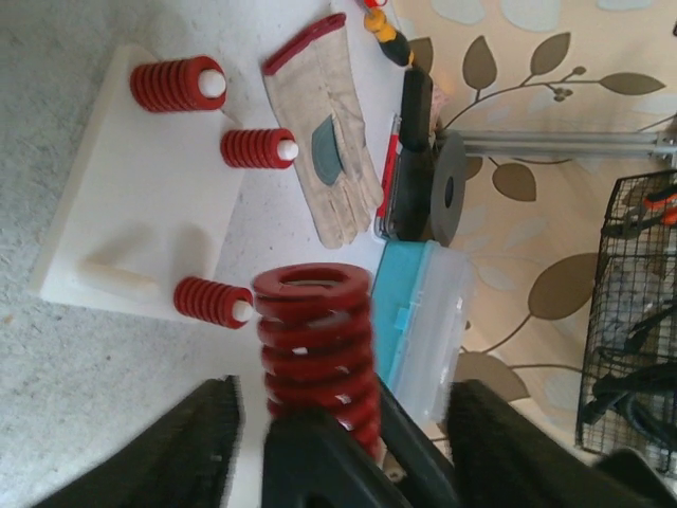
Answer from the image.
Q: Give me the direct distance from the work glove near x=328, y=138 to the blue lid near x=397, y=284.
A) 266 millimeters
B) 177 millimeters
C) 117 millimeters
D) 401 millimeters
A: A)
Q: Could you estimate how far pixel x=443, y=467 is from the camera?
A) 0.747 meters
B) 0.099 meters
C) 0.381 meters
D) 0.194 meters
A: B)
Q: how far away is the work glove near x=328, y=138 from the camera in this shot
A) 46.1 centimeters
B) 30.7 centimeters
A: A)
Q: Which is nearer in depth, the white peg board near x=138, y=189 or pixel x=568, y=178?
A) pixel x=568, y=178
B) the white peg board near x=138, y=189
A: B)
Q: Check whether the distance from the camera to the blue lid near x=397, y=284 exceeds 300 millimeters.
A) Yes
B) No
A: A)
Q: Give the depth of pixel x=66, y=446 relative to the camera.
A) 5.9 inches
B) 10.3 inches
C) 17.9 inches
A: B)
